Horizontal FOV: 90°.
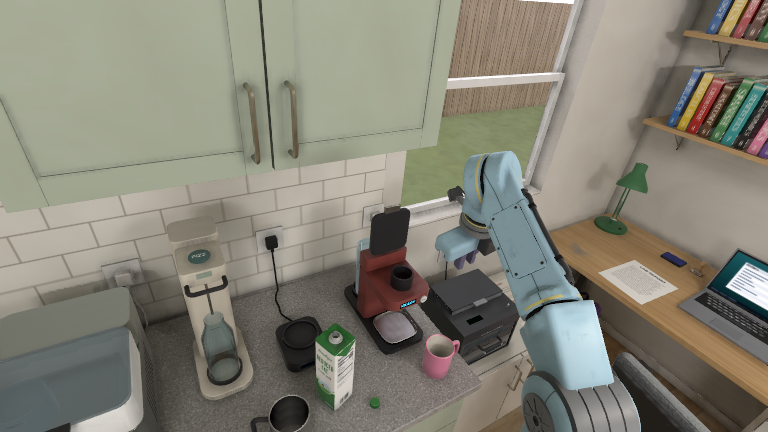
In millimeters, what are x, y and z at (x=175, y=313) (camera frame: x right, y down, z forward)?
(-638, 298, 1173)

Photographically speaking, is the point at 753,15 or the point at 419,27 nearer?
the point at 419,27

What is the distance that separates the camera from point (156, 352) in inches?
41.86

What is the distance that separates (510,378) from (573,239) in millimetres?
806

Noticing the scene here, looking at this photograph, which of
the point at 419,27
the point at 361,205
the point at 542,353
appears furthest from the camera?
the point at 361,205

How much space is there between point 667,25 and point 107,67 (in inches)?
82.31

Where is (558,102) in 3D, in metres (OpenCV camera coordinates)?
(0.763, -0.496, 1.678)

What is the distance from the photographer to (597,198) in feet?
7.203

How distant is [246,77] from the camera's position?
0.639m

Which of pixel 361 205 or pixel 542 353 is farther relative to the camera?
pixel 361 205

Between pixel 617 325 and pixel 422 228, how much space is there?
1.696 metres

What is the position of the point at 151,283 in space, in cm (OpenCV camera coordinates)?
(-65.7, 19.1, 108.3)

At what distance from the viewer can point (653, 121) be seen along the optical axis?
5.852 ft

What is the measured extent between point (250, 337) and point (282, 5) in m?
0.897

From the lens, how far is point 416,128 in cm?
87.7

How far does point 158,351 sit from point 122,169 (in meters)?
0.670

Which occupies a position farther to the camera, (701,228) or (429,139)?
(701,228)

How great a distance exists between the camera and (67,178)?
0.585 m

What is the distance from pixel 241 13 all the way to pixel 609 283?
1.786 meters

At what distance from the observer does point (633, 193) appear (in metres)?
2.162

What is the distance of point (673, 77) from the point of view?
1882 millimetres

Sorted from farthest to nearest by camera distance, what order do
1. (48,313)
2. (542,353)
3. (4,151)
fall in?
1. (48,313)
2. (4,151)
3. (542,353)

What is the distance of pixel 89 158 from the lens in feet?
1.933
